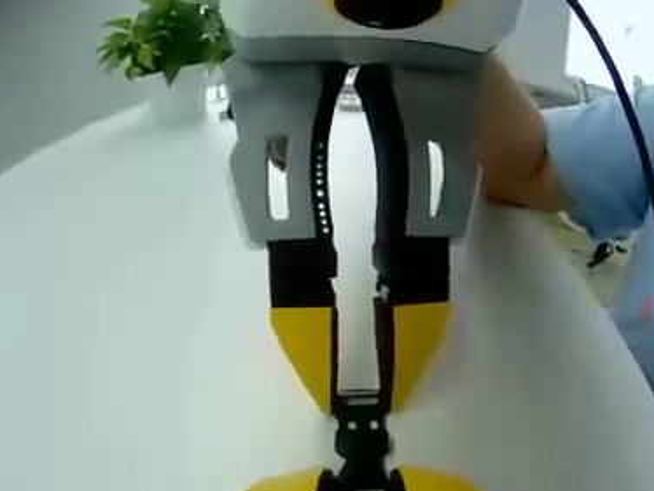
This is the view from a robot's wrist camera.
Comparing the surface at [350, 145] with the surface at [390, 166], the object at greater depth is the surface at [350, 145].
Comparing the surface at [65, 397] with the surface at [438, 58], the object at greater depth is the surface at [65, 397].
Comparing the surface at [556, 51] with the surface at [219, 175], the object at greater depth is the surface at [556, 51].
From the viewpoint of this photo, the surface at [303, 444] is 0.129m away.
A straight line from the surface at [219, 175] to the surface at [303, 444] would be 0.335m long.
